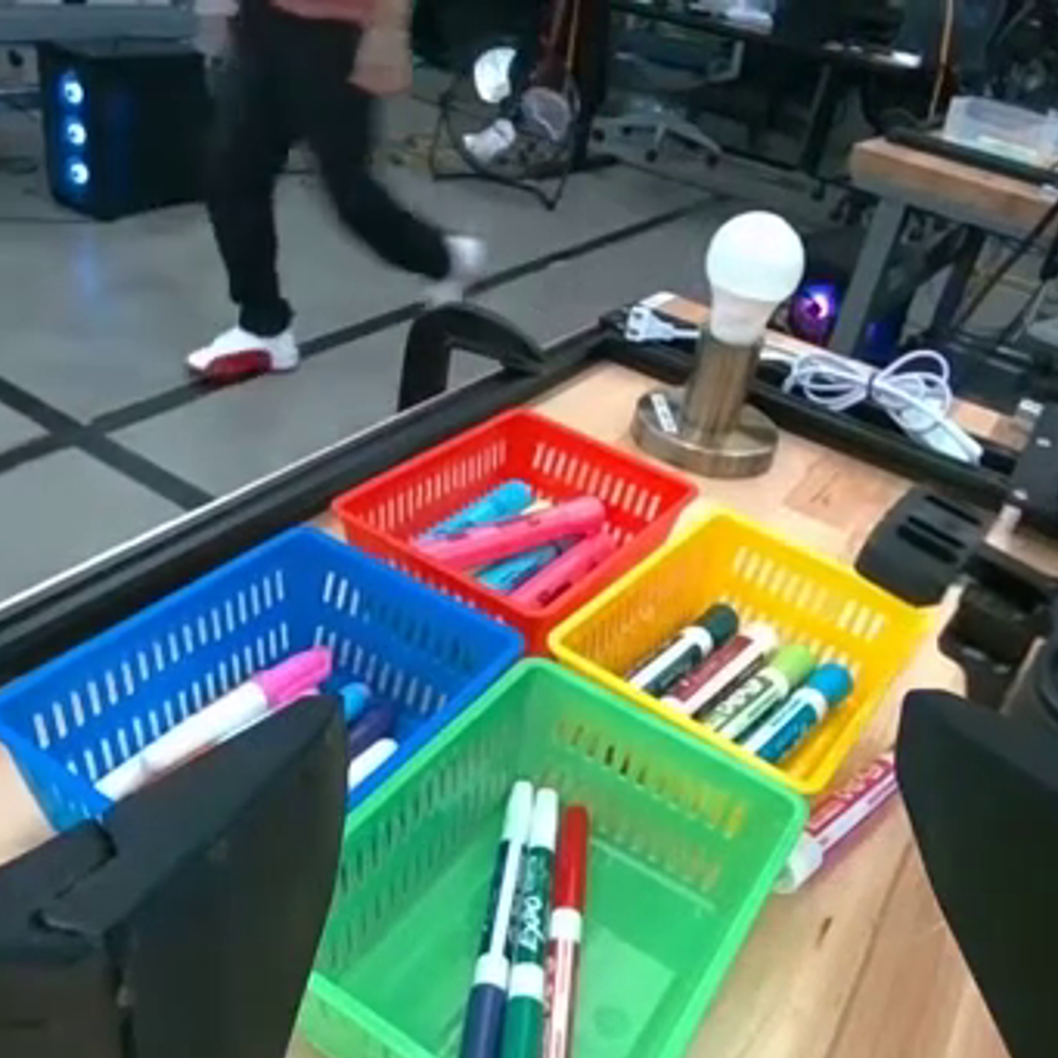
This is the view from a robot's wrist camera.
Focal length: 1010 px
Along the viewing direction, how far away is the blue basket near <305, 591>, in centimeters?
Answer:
around 42.0 cm
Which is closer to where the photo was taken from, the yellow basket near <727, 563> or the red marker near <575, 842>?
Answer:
the red marker
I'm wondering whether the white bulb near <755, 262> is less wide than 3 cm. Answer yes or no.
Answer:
no
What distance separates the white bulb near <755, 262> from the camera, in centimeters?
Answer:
around 60.3 cm
